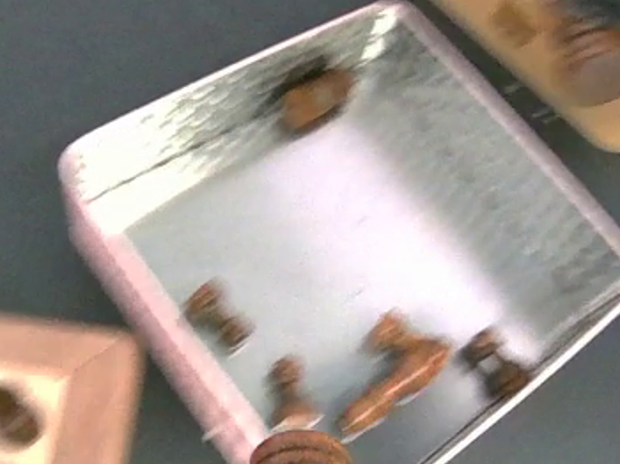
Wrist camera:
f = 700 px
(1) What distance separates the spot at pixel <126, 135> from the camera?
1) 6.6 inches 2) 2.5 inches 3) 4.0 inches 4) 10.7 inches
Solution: 4
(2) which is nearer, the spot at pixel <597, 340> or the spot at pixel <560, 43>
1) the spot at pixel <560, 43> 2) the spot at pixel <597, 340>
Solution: 1
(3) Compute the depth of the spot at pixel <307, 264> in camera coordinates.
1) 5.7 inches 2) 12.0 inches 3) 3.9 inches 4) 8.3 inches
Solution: 2
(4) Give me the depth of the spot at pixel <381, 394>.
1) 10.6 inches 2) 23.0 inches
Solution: 1
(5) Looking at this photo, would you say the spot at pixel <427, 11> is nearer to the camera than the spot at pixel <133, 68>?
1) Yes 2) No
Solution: 2
